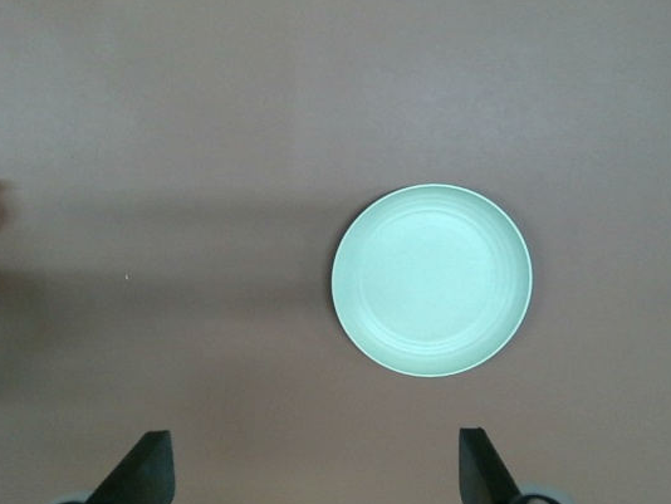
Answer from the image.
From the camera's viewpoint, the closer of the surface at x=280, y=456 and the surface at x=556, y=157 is the surface at x=556, y=157.
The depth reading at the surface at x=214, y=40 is 21 in.
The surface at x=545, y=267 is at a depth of 22 in.
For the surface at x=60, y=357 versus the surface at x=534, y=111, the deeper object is the surface at x=60, y=357.
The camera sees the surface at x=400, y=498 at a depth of 25 in.
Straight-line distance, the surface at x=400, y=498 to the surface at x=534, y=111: 20 in.
